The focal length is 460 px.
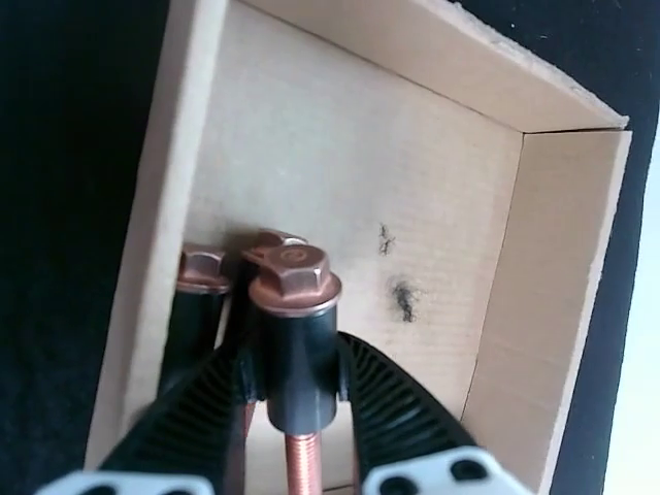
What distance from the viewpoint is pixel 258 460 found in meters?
0.158

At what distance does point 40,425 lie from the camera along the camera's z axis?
125mm

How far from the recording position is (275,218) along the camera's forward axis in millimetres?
145

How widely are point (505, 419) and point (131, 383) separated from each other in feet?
0.510

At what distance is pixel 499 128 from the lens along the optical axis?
0.188 meters

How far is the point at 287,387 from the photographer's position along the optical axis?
11.2 cm

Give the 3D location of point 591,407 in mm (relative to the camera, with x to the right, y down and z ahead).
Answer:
(154, 99, 288)

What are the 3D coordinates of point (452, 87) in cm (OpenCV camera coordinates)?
(3.8, -5.5, 16.1)

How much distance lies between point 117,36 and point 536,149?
159mm

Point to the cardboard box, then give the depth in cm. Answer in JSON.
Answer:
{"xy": [535, 289], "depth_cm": 19.1}

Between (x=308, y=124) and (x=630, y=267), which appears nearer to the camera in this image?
(x=308, y=124)

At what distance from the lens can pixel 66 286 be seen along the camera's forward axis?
120mm

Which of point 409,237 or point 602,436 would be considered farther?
point 602,436

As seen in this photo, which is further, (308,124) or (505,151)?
(505,151)

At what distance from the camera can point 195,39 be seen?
8.5cm

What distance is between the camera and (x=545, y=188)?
0.192 metres

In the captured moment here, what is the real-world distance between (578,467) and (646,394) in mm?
63

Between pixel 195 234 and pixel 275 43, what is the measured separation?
5.9cm
